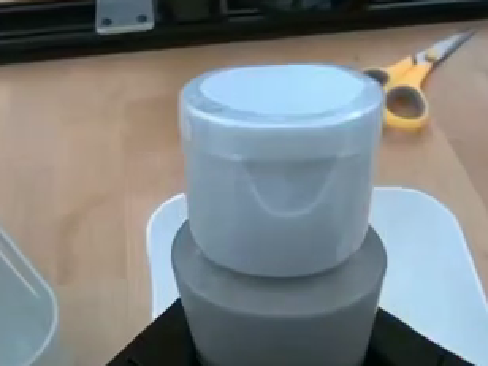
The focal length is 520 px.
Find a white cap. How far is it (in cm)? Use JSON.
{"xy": [281, 125], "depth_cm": 5.2}
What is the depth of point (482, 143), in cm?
36.8
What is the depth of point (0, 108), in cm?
40.9
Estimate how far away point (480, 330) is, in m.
0.195
